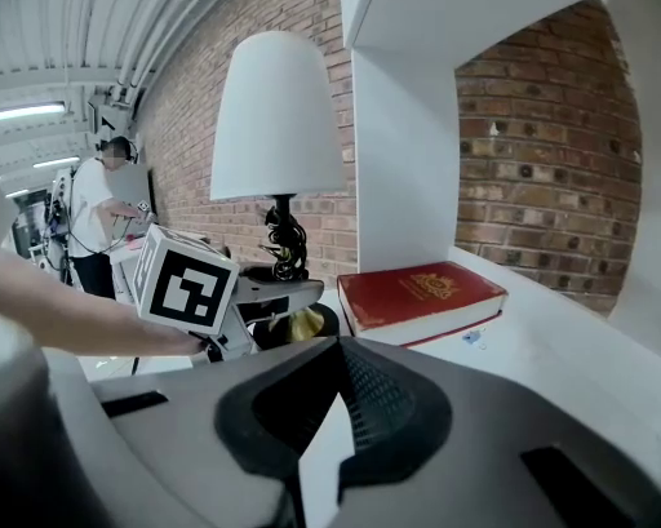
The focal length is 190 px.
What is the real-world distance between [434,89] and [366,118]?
0.577 feet

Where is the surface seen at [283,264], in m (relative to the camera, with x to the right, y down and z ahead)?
(-0.059, 0.000, 0.244)

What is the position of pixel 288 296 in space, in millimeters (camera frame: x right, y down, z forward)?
(-47, 36, 217)

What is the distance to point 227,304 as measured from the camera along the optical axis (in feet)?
0.504

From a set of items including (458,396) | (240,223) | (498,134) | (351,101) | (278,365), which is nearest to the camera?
(458,396)

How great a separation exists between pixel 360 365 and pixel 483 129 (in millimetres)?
601

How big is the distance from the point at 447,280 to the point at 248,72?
41.4 cm

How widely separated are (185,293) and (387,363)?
14.7 centimetres

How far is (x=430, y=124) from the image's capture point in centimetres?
30.7

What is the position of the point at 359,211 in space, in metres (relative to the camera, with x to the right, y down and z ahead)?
(0.055, -0.101, 0.359)

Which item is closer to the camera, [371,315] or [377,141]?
[371,315]

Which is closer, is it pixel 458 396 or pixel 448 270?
pixel 458 396

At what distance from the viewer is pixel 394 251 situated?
394 millimetres

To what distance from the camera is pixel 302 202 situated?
0.721m

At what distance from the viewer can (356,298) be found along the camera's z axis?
299 millimetres

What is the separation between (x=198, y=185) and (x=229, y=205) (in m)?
0.411

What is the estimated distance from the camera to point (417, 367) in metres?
0.073

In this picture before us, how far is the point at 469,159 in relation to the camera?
39.5 centimetres

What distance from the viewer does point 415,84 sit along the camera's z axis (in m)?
0.274

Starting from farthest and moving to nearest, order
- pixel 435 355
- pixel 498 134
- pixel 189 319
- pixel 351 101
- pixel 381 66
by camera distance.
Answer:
pixel 351 101, pixel 498 134, pixel 381 66, pixel 435 355, pixel 189 319

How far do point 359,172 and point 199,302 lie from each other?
1.051ft

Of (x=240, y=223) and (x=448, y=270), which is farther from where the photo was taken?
(x=240, y=223)

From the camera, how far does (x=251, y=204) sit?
0.882 metres
